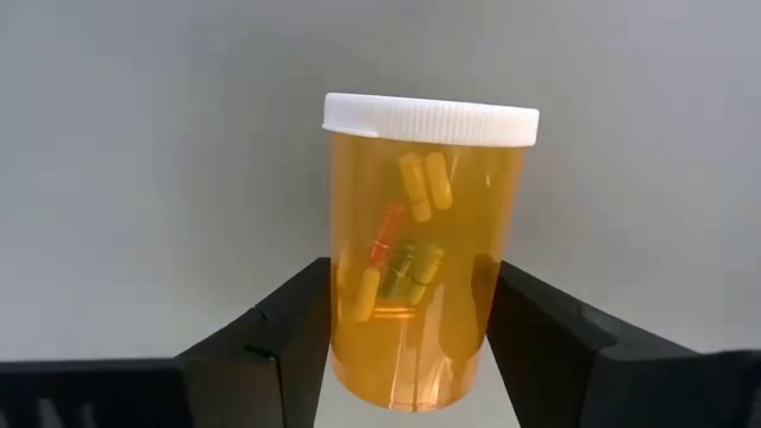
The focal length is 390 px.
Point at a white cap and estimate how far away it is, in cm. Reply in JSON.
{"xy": [408, 119], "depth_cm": 7.1}
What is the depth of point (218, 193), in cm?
13.4
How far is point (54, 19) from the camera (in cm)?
12.5
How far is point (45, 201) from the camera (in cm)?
14.0
